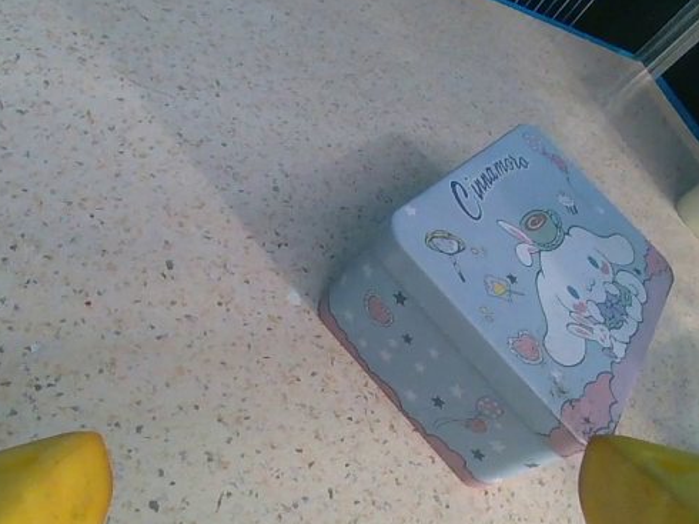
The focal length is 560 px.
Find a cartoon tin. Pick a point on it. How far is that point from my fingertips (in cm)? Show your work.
Where the fingertips would meet: at (342, 464), depth ≈ 9.3 cm
Cartoon tin: at (521, 304), depth ≈ 24.2 cm
Ahead = object depth − fingertip depth = 24.2 − 9.3 = 14.9 cm
Right of the fingertips ≈ 8.0 cm
Down from the fingertips ≈ -1.5 cm
Straight-line distance = √(ahead² + right² + down²) = √(14.9² + 8.0² + (-1.5)²) = 17.0 cm
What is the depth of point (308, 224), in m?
0.315
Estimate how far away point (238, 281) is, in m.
0.272
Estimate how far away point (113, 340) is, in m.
0.228
